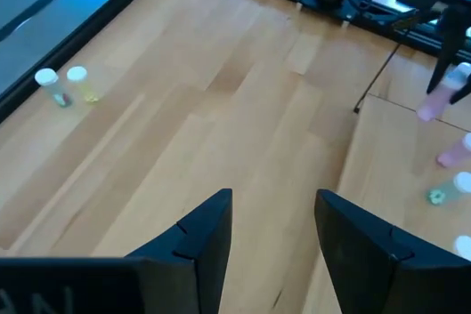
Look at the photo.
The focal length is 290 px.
side offset from the jaws to the small bottle at [435, 101]	20.3 centimeters to the right
remaining end effector advance to the small bottle at [435, 101]	23.1 centimeters
wrist frame vert delta from the gripper axis to the small bottle at [435, 101]	0.3 centimeters up
